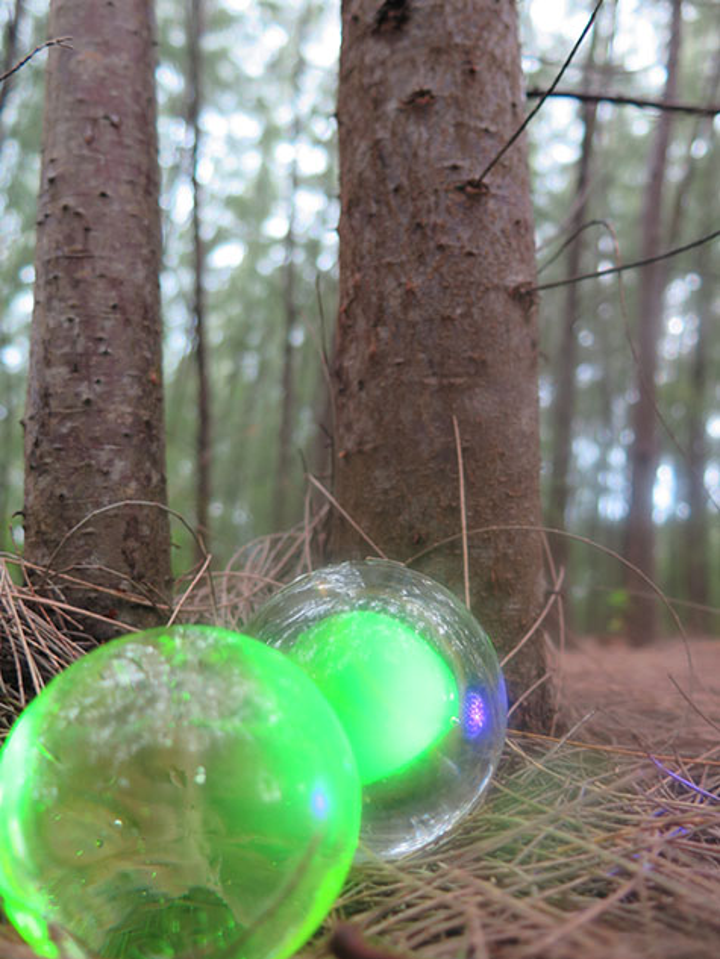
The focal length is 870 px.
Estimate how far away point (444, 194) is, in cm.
35.7
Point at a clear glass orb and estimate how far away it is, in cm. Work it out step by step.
Position in the image: (397, 690)
Edges: (337, 565), (458, 817)
Size in pixels = sqrt((458 - 337)^2 + (817 - 565)^2) = 280 px
Actual size: about 8.0 cm
Depth = focal length * actual size / size in pixels = 870 * 8.0 / 280 = 24.9 cm
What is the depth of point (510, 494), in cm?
35.6
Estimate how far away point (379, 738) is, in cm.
23.6
